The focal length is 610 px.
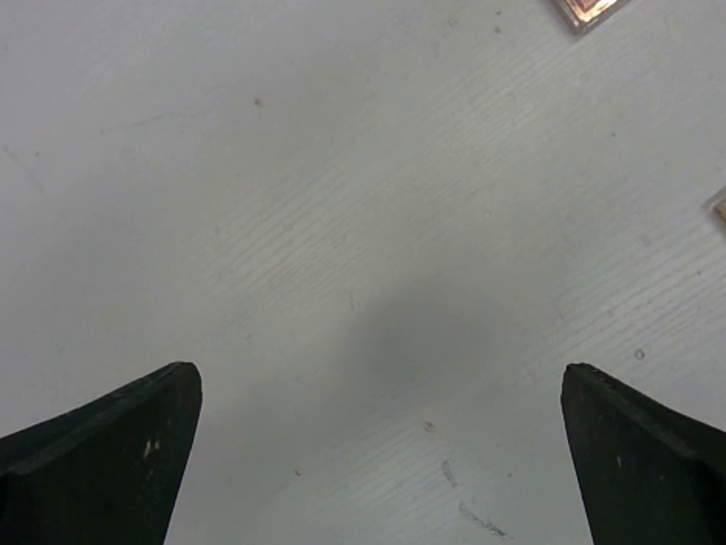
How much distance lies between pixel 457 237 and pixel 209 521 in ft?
0.547

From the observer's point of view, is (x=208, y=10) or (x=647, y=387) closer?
(x=647, y=387)

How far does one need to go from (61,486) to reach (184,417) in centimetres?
5.1

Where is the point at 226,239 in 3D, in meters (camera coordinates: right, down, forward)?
(-0.057, -0.014, 0.262)

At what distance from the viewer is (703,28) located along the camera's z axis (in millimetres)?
232

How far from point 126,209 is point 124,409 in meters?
0.173

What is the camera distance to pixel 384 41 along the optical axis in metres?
0.250

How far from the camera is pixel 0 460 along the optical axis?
0.287ft

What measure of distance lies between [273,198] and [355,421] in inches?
3.96

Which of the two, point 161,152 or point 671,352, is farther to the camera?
point 161,152

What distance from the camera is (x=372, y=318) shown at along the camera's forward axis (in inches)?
10.02

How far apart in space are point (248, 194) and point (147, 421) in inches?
5.96

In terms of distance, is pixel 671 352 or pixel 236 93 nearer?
pixel 671 352

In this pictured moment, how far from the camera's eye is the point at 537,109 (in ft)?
0.794

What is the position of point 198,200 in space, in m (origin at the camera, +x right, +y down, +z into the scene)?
(-0.069, -0.030, 0.263)

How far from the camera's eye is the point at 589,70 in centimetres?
23.9

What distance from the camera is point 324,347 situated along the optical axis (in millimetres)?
258

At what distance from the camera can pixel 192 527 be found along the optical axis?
270 millimetres

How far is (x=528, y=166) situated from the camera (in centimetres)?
24.3

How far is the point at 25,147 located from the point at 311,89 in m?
0.128

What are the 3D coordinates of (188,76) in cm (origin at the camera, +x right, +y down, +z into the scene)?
(-7.2, -8.1, 26.2)
